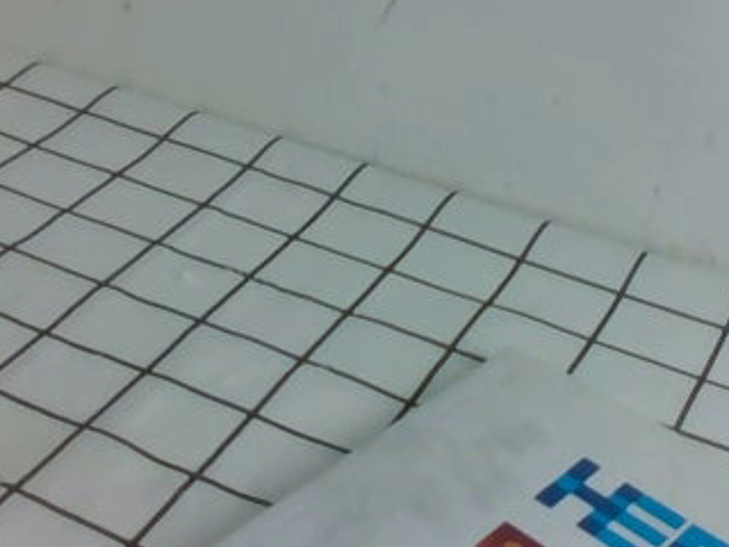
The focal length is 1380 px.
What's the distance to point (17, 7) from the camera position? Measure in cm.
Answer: approximately 73.4 cm
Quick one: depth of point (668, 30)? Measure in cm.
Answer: approximately 57.4 cm
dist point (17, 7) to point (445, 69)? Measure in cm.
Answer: approximately 24.5 cm
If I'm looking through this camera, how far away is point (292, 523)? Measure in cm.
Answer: approximately 45.1 cm
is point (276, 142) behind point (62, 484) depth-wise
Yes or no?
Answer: yes
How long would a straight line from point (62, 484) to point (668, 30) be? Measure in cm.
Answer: approximately 30.3 cm
